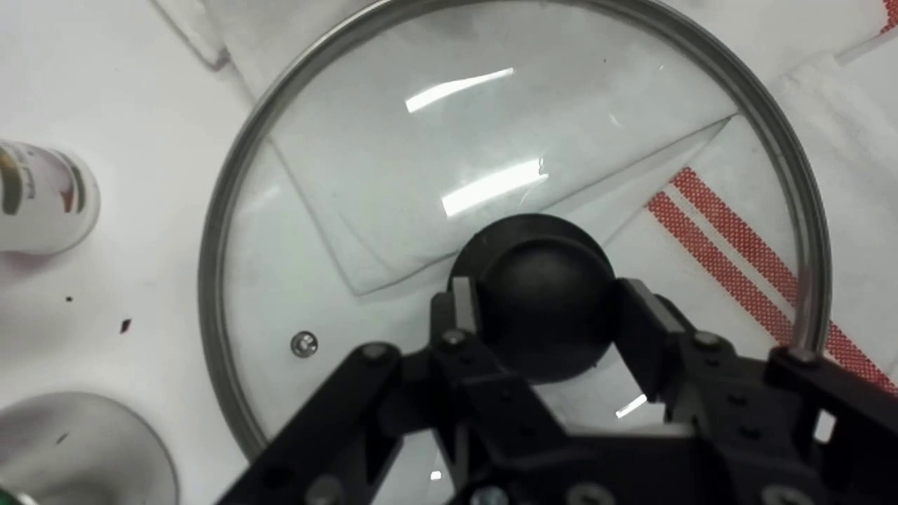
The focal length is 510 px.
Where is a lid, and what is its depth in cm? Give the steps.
Pixel: (463, 113)
Edge pixels: (202, 250), (795, 136)
Size in the image = √((795 - 202)² + (250 - 136)²) = 604 px
Actual size ≈ 24.6 cm
Distance from the camera = focal length · actual size / size in the image = 510 · 24.6 / 604 = 20.8 cm
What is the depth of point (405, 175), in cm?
21.5
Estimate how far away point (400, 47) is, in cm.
21.3
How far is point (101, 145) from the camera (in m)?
0.220
